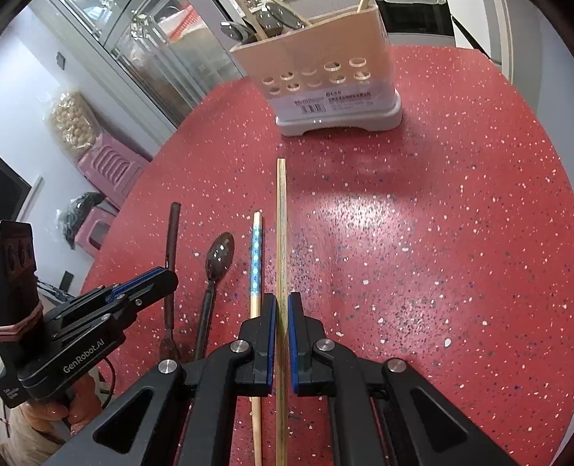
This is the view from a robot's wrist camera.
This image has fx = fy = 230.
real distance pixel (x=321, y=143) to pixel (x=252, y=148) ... 10.1 cm
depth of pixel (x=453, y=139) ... 17.4 cm
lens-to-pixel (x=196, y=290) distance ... 20.9 cm
